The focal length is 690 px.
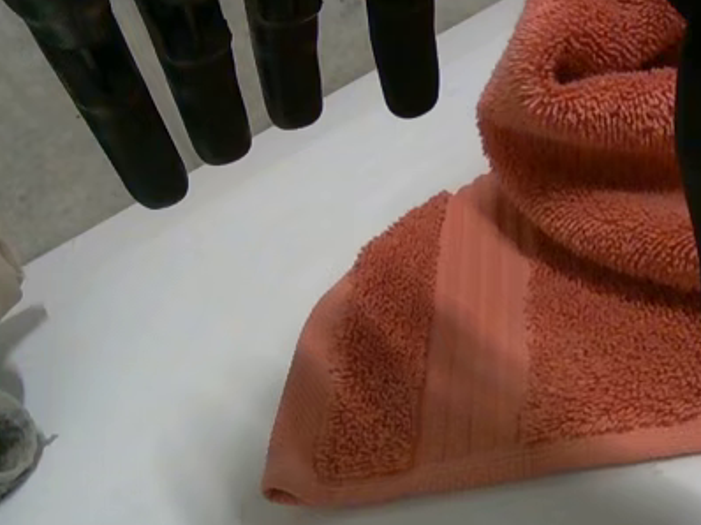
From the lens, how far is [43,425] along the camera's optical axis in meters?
0.297

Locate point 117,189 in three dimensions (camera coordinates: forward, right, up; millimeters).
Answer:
(668, -214, 66)

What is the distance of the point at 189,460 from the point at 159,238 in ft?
0.981

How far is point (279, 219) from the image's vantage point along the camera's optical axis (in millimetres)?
415

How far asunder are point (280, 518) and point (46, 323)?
0.977ft

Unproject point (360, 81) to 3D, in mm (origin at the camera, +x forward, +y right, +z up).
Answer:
(728, 11, 183)

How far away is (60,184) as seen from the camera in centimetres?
64.7

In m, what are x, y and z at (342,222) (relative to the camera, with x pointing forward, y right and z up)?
(0.363, -0.003, 0.020)

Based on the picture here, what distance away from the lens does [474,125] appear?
0.417m

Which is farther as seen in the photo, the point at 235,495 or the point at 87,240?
the point at 87,240

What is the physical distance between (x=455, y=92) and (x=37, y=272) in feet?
1.170

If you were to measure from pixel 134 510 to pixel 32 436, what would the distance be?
0.083 m

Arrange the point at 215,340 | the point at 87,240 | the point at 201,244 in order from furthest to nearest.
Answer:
1. the point at 87,240
2. the point at 201,244
3. the point at 215,340

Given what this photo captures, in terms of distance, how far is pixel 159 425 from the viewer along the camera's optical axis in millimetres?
256

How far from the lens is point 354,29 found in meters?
0.741

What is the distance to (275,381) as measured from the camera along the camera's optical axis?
0.809ft

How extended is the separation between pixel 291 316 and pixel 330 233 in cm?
7.8

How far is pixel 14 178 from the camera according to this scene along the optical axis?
0.630 meters

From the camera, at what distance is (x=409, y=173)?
15.35 inches

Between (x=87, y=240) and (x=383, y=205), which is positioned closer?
(x=383, y=205)

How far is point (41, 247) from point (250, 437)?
49.5 cm

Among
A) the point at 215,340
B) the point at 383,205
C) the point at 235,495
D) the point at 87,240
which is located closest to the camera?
the point at 235,495
